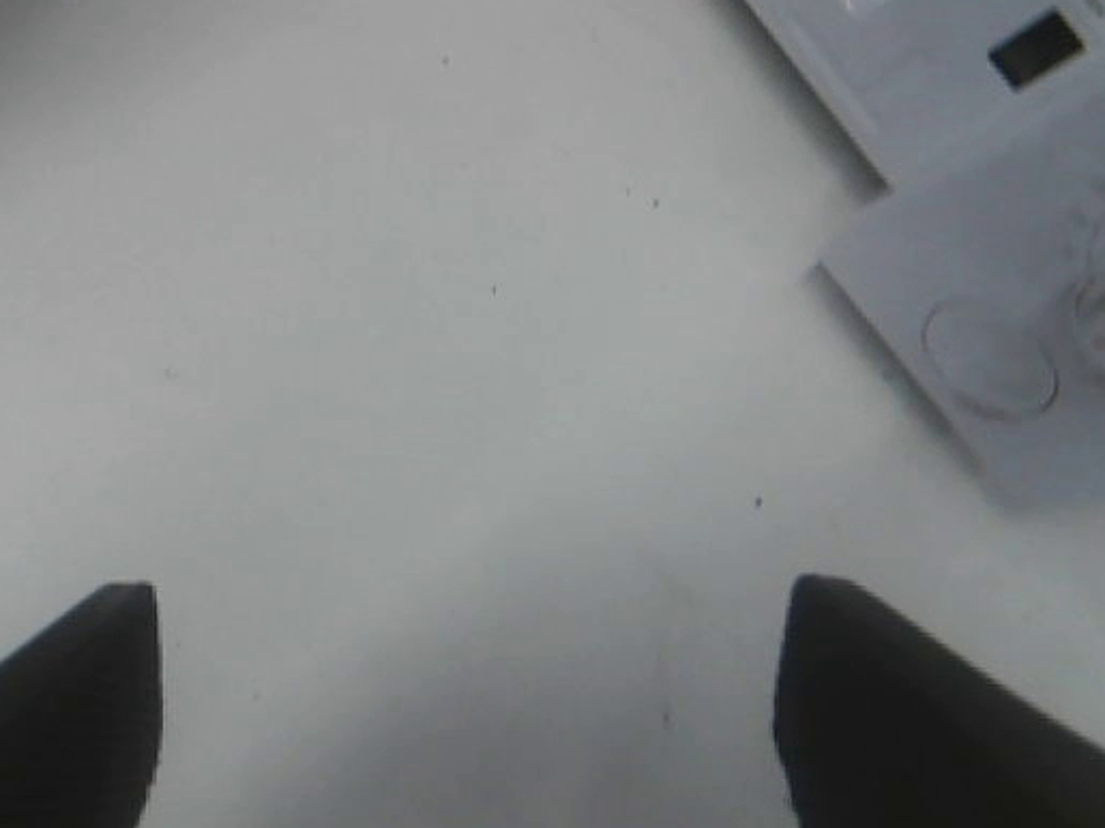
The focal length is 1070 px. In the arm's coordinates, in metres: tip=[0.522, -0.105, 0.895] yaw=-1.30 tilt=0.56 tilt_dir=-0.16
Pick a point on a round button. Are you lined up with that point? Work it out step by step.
Round button: pixel (998, 372)
Where the gripper would land: (300, 585)
Offset right in the picture: about 0.162 m
Offset up in the picture: about 0.053 m
Picture right, in the arm's axes = (cos(yaw), sin(yaw)) = (cos(-1.30), sin(-1.30)) = (0.267, -0.964)
Picture up, in the arm's axes = (-sin(yaw), cos(yaw)) = (0.964, 0.267)
Move = offset right * picture right + offset up * picture up = 0.162 * (0.267, -0.964) + 0.053 * (0.964, 0.267) = (0.094, -0.142) m
Target = tip + move = (0.522, -0.105) + (0.094, -0.142) = (0.616, -0.247) m
Length of the move = sqrt(0.094^2 + (-0.142)^2) = 0.170 m
Lined up (within 0.02 m)? 0.170 >= 0.02, so no
